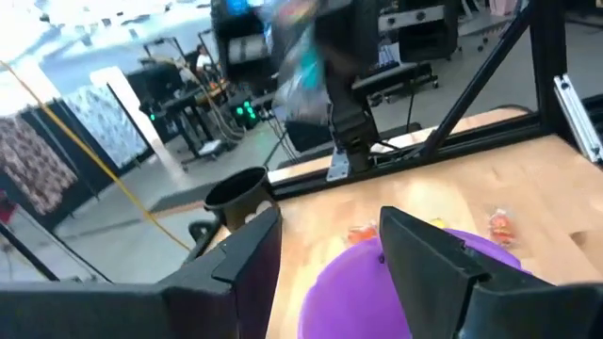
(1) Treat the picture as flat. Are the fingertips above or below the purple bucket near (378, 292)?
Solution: above
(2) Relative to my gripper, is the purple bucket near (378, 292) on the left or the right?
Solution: right
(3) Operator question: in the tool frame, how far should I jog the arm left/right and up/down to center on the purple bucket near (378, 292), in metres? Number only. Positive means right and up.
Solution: [0.067, -0.171]
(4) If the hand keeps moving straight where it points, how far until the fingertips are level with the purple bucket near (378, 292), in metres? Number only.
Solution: 0.160
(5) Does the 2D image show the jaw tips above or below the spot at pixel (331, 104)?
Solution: below
